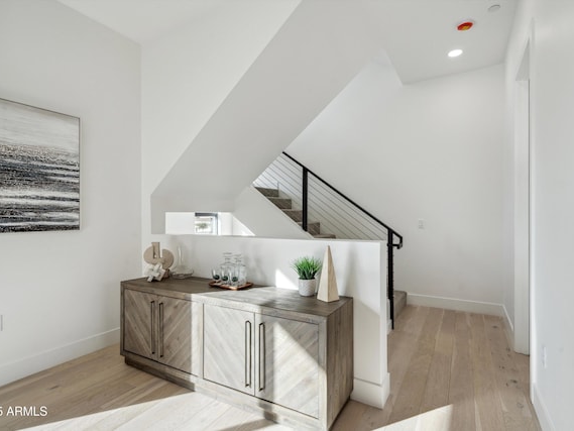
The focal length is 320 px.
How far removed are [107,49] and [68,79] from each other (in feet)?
1.62

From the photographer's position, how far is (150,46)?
316 centimetres

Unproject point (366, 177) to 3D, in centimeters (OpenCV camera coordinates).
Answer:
(112, -54, 438)

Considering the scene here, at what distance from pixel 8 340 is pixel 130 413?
1.20 m

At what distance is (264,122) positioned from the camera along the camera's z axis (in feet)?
9.49

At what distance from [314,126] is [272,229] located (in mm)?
1834

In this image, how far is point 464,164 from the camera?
3.77 m

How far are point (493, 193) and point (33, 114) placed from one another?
454cm

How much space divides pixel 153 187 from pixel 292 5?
201cm

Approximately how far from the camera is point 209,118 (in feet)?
8.46

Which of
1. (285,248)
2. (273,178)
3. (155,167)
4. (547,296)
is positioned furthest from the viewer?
(273,178)

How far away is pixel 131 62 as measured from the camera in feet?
10.4

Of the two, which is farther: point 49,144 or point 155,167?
point 155,167

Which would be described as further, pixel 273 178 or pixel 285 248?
pixel 273 178

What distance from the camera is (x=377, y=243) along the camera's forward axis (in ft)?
6.47

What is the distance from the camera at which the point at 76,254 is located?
2.79m

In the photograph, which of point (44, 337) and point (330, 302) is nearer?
point (330, 302)

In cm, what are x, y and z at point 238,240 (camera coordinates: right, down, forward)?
(-39, 20, 255)

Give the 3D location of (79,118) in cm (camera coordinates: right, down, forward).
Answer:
(-179, -84, 279)

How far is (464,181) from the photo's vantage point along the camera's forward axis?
3.78m

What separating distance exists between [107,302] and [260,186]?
2.78 metres

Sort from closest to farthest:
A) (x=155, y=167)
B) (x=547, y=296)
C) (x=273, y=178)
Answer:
(x=547, y=296) < (x=155, y=167) < (x=273, y=178)

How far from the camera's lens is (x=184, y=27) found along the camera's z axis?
9.29ft
